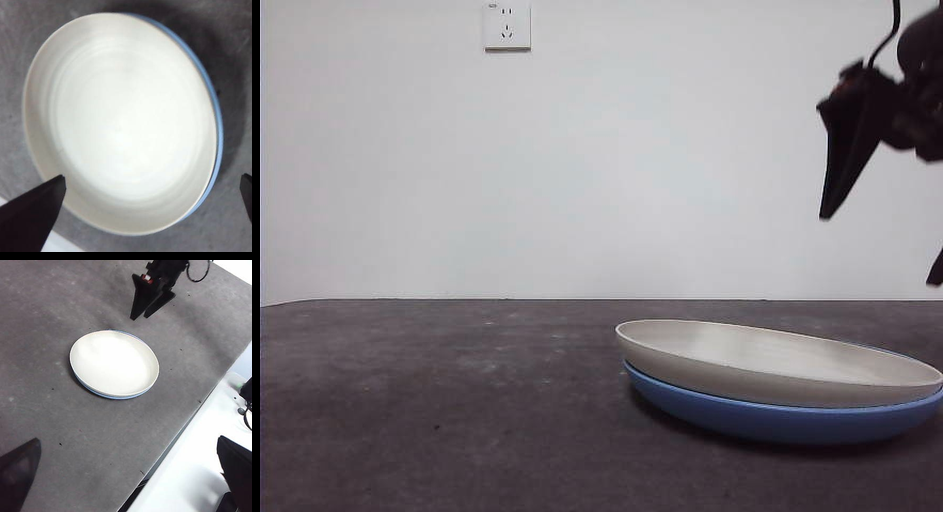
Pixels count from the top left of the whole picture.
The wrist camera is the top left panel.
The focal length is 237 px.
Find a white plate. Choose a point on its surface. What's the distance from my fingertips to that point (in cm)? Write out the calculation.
Where the fingertips would meet: pixel (154, 181), depth ≈ 12.3 cm
White plate: pixel (120, 120), depth ≈ 25.0 cm
Forward = object depth - fingertip depth = 25.0 - 12.3 = 12.7 cm
Right of the fingertips ≈ -3.6 cm
Down from the fingertips ≈ -3.4 cm
Total distance = √(forward² + right² + down²) = √(12.7² + (-3.6)² + (-3.4)²) = 13.6 cm
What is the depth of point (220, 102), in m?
0.198
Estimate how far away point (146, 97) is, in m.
0.230
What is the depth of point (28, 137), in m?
0.274
